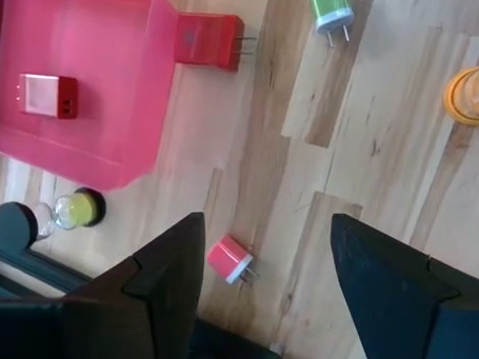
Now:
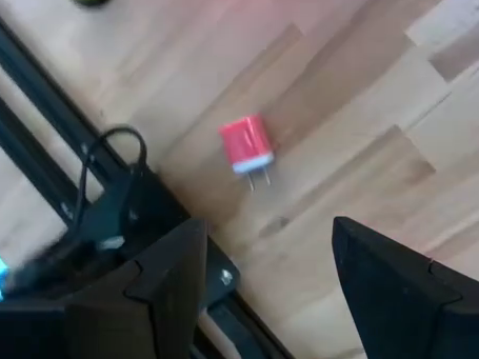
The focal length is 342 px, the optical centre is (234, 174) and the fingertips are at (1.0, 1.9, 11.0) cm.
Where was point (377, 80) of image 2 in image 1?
[285, 170]
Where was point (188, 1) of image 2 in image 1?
[148, 189]
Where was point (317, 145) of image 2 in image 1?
[277, 231]
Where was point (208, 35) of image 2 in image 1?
[170, 202]
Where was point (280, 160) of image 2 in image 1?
[260, 255]
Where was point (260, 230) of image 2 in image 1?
[278, 311]
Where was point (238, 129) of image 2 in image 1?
[217, 252]
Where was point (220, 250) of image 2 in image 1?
[260, 346]
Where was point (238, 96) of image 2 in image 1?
[209, 228]
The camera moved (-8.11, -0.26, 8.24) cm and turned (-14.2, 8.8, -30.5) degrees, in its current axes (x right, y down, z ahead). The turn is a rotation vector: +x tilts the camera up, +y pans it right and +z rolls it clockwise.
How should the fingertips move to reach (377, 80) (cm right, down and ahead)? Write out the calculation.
In image 1: (285, 170)
Lens distortion: small
Without the rotation = (285, 170) rotated by (14.2, -8.8, 30.5) degrees = (252, 101)
Shift in x = 252 - 377 = -125 px
Pixels from centre = 252 - 234 = 18 px
Depth = (focal length × move right - pixels from centre × move ahead) / shift = (342 × (-8.11) - 18 × 8.24) / (-125) = (-2773.62 - 148.32) / (-125) = -2921.94 / (-125) = 23.4 cm
Right of the camera = (x - centre x) × depth / focal length = (377 - 234) × 23.4 / 342 = 9.8 cm
Down from the camera = (y - centre y) × depth / focal length = (80 - 174) × 23.4 / 342 = -6.4 cm
Offset = (right, down, depth) - fingertips = (9.8, -6.4, 23.4) - (1.0, 1.9, 11.0) = (8.8, -8.3, 12.4) cm
If I closed now, would that point be between the fingertips? no
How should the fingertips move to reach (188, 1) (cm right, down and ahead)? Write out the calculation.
In image 1: (148, 189)
Lens distortion: small
Without the rotation = (148, 189) rotated by (14.2, -8.8, 30.5) degrees = (115, 40)
Shift in x = 115 - 188 = -73 px
Pixels from centre = 115 - 234 = -119 px
Depth = (focal length × move right - pixels from centre × move ahead) / shift = (342 × (-8.11) - (-119) × 8.24) / (-73) = (-2773.62 - (-980.56)) / (-73) = -1793.06 / (-73) = 24.6 cm
Right of the camera = (x - centre x) × depth / focal length = (188 - 234) × 24.6 / 342 = -3.3 cm
Down from the camera = (y - centre y) × depth / focal length = (1 - 174) × 24.6 / 342 = -12.4 cm
Offset = (right, down, depth) - fingertips = (-3.3, -12.4, 24.6) - (1.0, 1.9, 11.0) = (-4.3, -14.3, 13.6) cm
If I closed now, would that point be between the fingertips? no
